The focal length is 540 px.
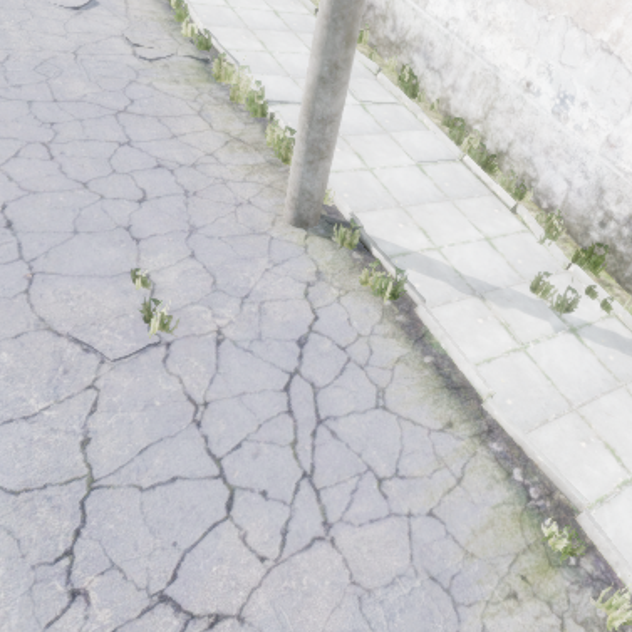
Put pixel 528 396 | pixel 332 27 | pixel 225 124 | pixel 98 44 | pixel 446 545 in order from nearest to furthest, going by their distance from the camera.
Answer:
pixel 446 545
pixel 332 27
pixel 528 396
pixel 225 124
pixel 98 44

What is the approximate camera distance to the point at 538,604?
438 cm

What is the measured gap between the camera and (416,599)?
429 centimetres

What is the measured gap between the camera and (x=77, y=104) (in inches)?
331

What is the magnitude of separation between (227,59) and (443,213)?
5.06 meters

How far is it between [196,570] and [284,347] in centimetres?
241

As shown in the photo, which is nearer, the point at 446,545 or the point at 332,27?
the point at 446,545

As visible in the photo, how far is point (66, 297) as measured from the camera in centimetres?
592

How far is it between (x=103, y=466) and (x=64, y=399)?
0.78 m

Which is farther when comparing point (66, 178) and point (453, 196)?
point (453, 196)

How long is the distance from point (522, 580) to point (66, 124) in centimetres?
796

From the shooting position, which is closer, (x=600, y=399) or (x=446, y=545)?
(x=446, y=545)

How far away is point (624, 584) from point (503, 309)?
359 centimetres

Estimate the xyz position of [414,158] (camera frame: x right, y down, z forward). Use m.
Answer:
(1.78, -2.74, 9.37)

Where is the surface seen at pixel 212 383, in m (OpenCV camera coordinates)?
(-0.98, 0.67, 5.47)

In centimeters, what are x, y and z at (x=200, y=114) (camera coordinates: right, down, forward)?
(-172, -312, 892)

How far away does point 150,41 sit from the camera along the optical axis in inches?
402

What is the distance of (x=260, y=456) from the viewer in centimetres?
499

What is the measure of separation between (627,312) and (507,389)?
109 inches

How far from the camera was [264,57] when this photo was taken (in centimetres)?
1086

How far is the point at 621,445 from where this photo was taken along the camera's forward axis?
576 cm

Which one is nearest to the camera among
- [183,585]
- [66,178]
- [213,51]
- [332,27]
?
[183,585]

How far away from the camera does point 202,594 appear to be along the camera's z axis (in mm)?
4133
